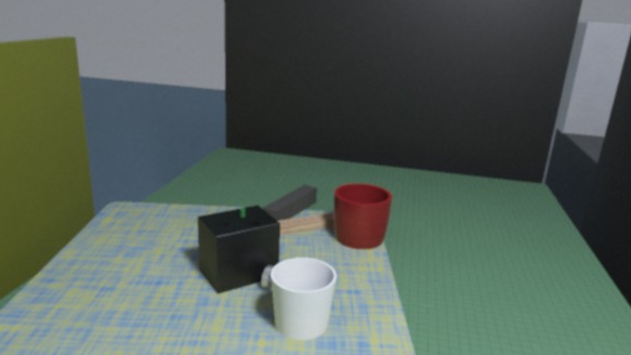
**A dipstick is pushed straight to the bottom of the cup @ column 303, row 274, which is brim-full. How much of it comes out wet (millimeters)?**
about 50 mm

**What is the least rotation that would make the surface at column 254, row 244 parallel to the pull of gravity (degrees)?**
about 0 degrees

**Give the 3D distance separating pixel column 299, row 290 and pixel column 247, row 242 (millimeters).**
about 74 mm

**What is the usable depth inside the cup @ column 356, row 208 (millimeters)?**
about 60 mm

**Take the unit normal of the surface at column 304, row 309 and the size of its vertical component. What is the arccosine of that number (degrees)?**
about 85 degrees

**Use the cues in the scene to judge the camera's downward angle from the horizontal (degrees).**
about 20 degrees

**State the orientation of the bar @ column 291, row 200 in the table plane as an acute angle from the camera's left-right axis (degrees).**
about 60 degrees

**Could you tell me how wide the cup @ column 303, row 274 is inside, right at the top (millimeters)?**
about 57 mm

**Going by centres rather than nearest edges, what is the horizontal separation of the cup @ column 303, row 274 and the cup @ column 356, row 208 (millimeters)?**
about 198 mm

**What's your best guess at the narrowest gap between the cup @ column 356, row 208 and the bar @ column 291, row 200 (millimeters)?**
about 71 mm

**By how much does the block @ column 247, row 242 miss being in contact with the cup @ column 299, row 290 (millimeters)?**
about 53 mm

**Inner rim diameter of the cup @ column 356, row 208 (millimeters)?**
about 65 mm

